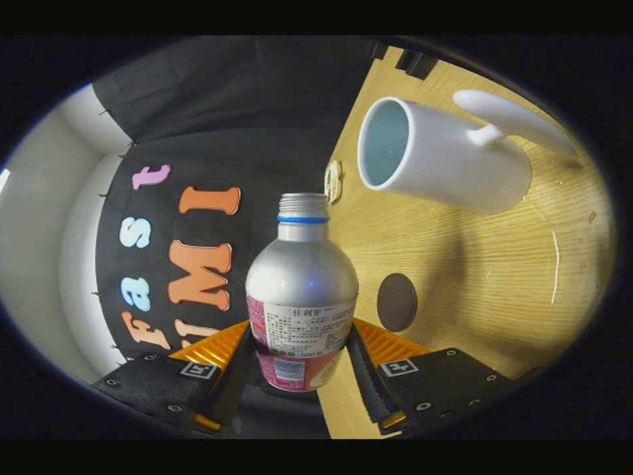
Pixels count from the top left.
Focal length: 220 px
Query: Depth of the white mug from the viewer? Report lengths in centimeters. No need to be exact. Number only.
Result: 8
Query: Do you know how wide the silver bottle is? Report lengths in centimeters. No need to be exact. Number only.
Result: 6
Query: How do the round dark coaster and the silver bottle compare, which is closer to the camera?
Result: silver bottle
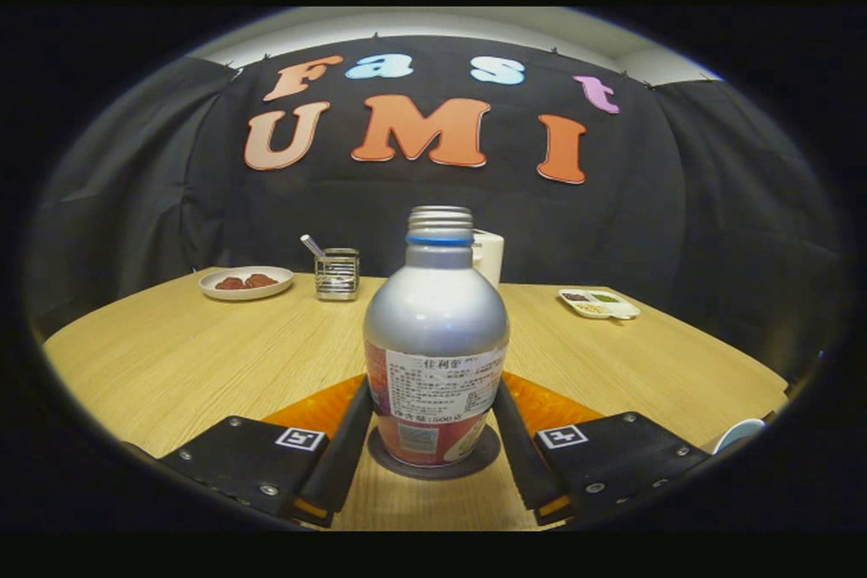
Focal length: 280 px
Query: Depth of the white container from the viewer? Report lengths in centimeters. No need to be exact. Number only.
Result: 48
Query: How do the spoon and the silver metal bottle compare, which is closer to the camera?
Result: silver metal bottle
